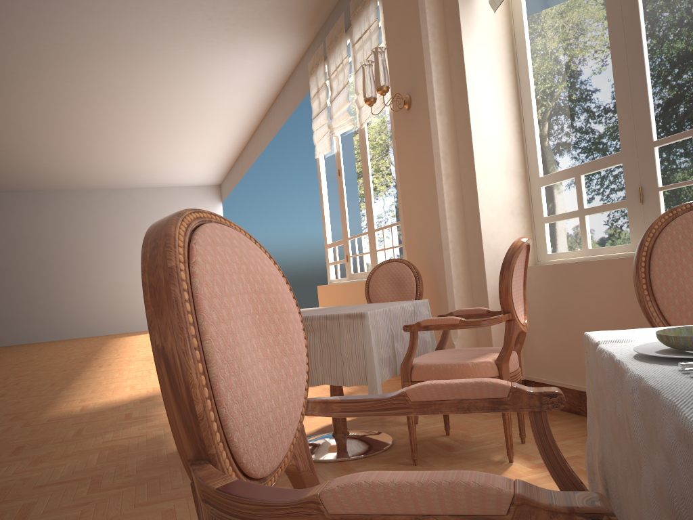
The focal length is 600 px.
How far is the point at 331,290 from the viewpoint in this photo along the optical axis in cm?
713

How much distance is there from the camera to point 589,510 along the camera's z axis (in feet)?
1.61

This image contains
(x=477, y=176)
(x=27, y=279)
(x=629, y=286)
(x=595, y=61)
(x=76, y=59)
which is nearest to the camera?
(x=629, y=286)

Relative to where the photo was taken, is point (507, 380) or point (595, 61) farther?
point (595, 61)

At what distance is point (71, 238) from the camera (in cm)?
1621

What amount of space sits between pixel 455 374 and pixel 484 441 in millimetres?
562

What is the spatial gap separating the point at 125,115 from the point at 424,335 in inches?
347

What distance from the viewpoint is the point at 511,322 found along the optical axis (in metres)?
2.47

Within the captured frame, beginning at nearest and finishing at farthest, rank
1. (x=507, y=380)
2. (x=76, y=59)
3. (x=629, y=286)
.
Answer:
(x=507, y=380)
(x=629, y=286)
(x=76, y=59)

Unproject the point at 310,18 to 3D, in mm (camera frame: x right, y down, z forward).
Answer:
(-427, -2985, 7207)

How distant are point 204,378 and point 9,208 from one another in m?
17.5

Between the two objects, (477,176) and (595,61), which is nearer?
(595,61)

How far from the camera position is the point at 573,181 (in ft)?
10.7

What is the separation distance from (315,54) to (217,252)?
709 cm

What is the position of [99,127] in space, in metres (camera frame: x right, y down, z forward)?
(-4.45, -2.51, 10.80)

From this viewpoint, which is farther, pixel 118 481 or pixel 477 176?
pixel 477 176

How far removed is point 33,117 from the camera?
989 centimetres

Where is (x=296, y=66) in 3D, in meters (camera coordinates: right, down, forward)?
(-0.72, -2.91, 8.69)

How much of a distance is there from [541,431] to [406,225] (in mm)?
3233

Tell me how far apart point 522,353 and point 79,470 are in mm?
2495

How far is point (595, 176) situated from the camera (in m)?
3.11

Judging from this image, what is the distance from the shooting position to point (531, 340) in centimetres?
348

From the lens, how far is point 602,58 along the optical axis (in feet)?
9.84
